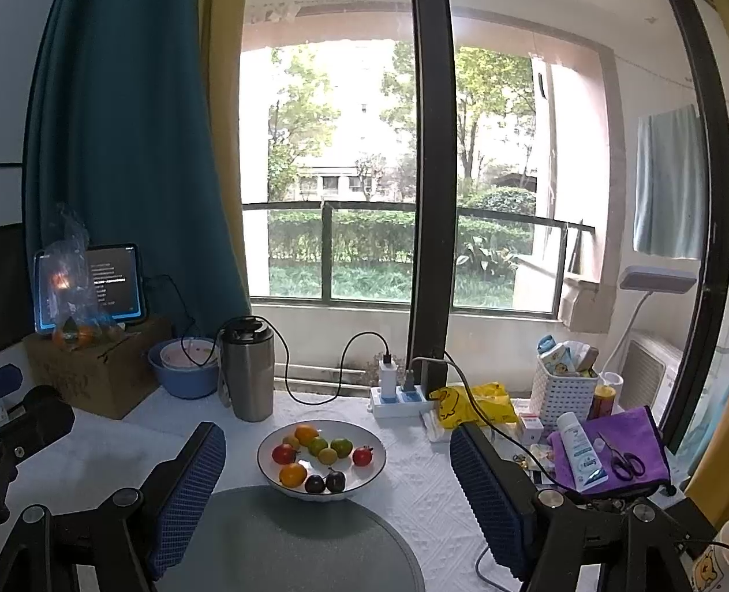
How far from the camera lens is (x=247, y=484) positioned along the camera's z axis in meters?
0.408

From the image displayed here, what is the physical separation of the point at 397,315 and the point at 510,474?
6.711ft

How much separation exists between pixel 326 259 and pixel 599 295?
69.39 inches

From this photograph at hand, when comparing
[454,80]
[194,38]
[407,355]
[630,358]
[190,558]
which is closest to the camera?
[190,558]

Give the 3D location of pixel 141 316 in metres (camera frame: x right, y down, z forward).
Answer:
(-0.453, 0.033, 0.624)

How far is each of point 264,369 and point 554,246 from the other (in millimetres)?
2133

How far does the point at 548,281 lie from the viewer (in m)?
2.133

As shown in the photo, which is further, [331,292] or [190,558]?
[331,292]

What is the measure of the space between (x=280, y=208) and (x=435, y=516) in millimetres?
2030

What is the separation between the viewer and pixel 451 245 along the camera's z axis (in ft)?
2.131

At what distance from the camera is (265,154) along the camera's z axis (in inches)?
82.22

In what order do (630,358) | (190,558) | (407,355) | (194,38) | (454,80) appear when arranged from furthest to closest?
(630,358)
(407,355)
(454,80)
(194,38)
(190,558)

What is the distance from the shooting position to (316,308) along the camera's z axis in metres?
2.149

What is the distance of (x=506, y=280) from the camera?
86.51 inches

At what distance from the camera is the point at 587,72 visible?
1651 mm

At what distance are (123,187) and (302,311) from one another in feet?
5.241

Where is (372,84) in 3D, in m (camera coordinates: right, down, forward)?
(0.069, -1.297, 1.904)

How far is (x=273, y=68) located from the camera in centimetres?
192.1

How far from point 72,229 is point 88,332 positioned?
0.763 feet

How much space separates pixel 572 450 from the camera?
1.324 feet

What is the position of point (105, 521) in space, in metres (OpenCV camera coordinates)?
(-0.064, 0.056, 0.058)

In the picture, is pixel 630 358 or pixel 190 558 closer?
pixel 190 558

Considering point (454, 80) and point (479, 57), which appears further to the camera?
point (479, 57)
